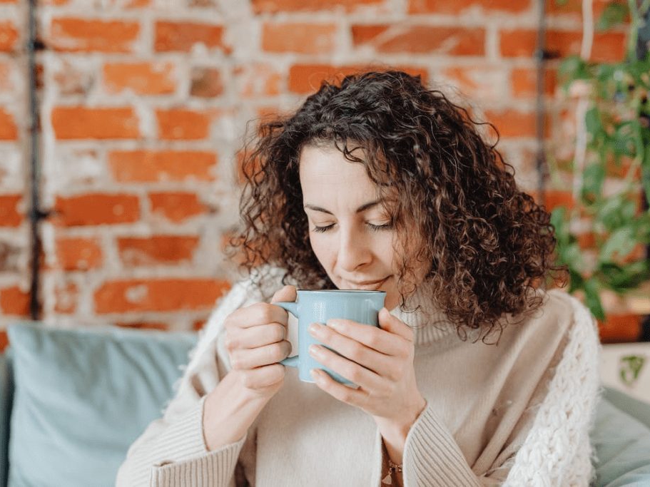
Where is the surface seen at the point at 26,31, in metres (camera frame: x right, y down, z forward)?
(-0.66, -0.47, 1.53)

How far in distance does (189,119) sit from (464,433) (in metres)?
0.97

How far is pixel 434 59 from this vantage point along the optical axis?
1.70 metres

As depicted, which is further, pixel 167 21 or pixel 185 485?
pixel 167 21

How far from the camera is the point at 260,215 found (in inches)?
45.6

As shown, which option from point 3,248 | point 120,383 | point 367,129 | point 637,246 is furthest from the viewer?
point 637,246

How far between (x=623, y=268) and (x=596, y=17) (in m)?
0.66

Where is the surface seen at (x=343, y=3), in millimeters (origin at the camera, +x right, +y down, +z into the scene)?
(45, -578, 1657)

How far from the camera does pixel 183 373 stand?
1347 millimetres

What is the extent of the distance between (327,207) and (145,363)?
25.4 inches

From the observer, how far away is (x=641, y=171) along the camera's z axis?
156cm

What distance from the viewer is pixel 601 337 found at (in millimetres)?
1841

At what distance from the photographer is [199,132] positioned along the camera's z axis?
1.62 metres

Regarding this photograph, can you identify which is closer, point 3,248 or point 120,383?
point 120,383

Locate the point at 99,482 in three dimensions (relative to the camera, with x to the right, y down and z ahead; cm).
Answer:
(-40, 43, 123)

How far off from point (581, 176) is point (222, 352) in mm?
1069

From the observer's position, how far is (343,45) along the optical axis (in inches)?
65.4

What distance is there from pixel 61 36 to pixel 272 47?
0.48 meters

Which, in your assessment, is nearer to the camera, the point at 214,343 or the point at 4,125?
the point at 214,343

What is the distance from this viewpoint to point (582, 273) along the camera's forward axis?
1774 millimetres

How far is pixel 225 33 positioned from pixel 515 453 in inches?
44.4

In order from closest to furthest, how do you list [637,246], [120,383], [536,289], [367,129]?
1. [367,129]
2. [536,289]
3. [120,383]
4. [637,246]

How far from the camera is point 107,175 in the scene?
1.57 meters
